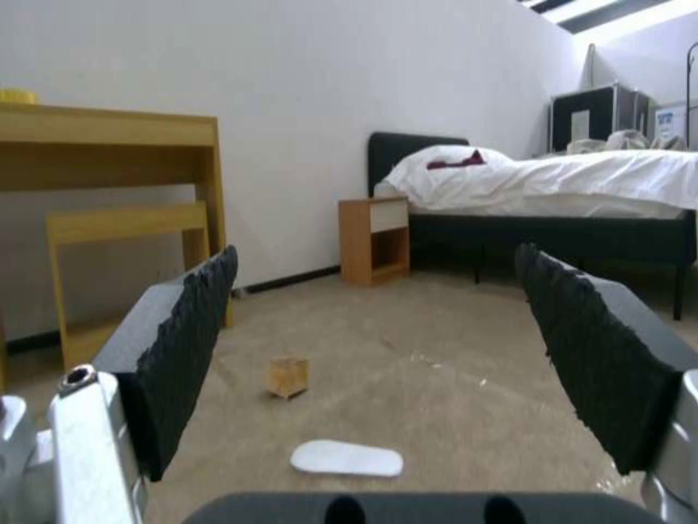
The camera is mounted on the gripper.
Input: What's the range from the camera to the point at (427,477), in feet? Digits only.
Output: 2.6
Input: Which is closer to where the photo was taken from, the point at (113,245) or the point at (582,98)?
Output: point at (113,245)
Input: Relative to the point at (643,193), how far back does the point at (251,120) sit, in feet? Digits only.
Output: 2.6
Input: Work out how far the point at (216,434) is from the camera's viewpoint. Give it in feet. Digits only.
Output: 3.3
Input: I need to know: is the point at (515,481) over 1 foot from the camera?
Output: yes
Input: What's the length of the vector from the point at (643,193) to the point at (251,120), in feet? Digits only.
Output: 7.1
